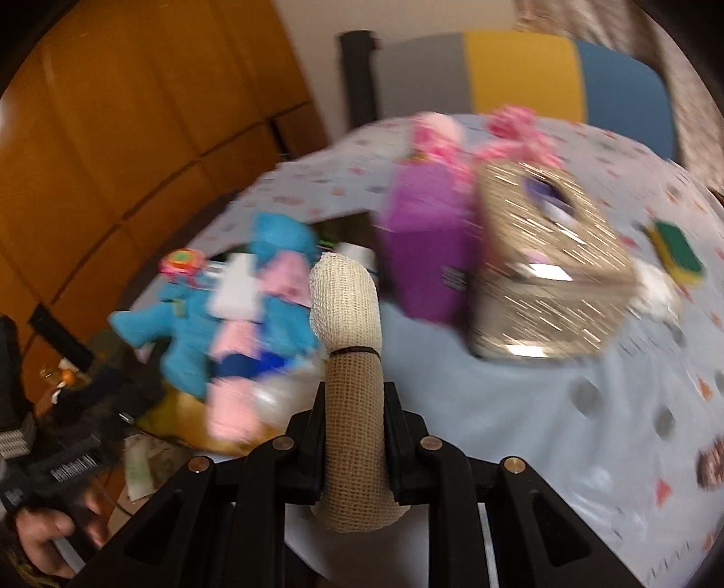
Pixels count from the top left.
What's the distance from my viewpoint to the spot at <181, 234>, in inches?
I'd say 28.2 in.

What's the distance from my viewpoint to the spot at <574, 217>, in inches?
I'd say 5.4 in.

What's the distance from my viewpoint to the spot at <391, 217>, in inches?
I'd say 7.4 in.

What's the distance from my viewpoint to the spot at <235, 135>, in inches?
I'd say 35.5 in.

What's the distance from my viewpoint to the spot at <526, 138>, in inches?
I'd say 7.7 in.

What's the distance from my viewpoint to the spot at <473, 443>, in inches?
I'd say 6.6 in.

